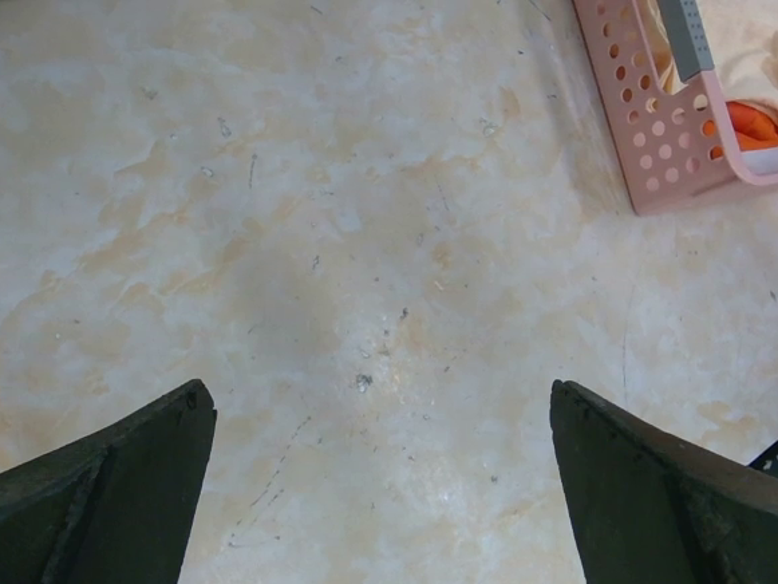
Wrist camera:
Question: After a 30 inches push forward along its pointing axis, is the end effector still shy of the bright orange cloth @ (x=762, y=134)? (Y/N)
Answer: N

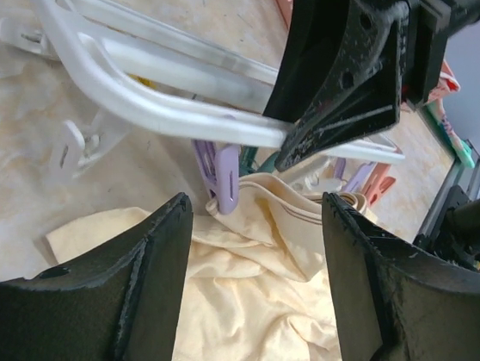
Question: After a 8 inches push forward along its pointing axis, is the end effector still shy of the purple clip @ (x=358, y=179)? (Y/N)
Answer: N

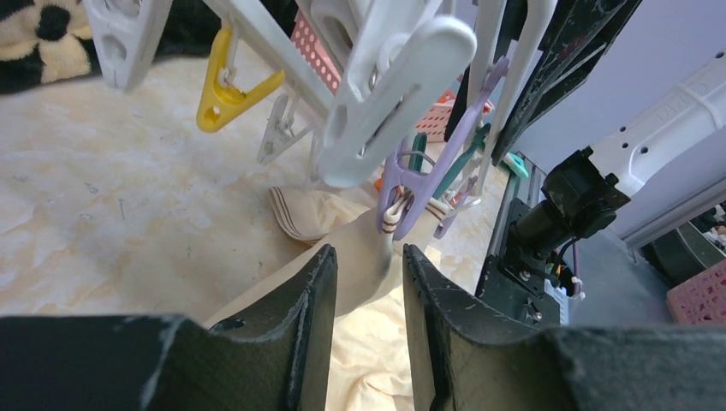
Question: After a 3.2 inches push forward along its pointing axis, is the end effector still shy of the white clip @ (x=127, y=21)? (Y/N)
Answer: N

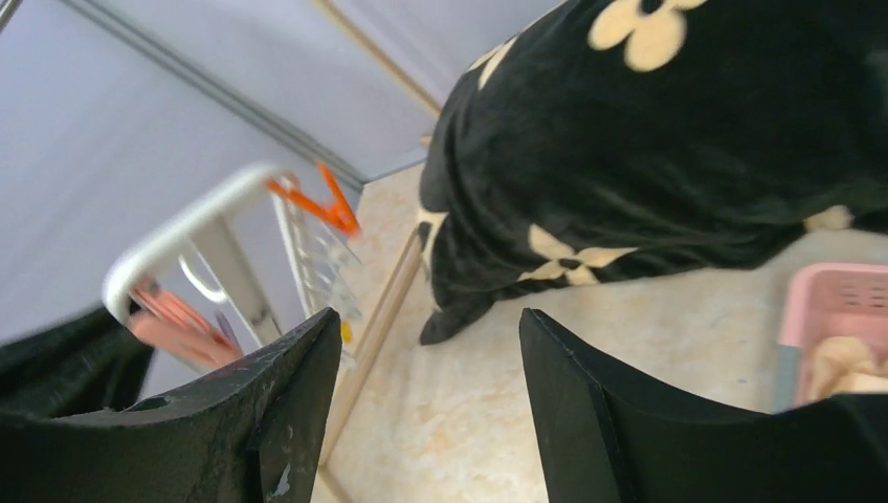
Question: After a 10 inches push forward along its pointing axis, is the end effector still shy of the pink basket @ (x=837, y=299)? (Y/N)
Answer: N

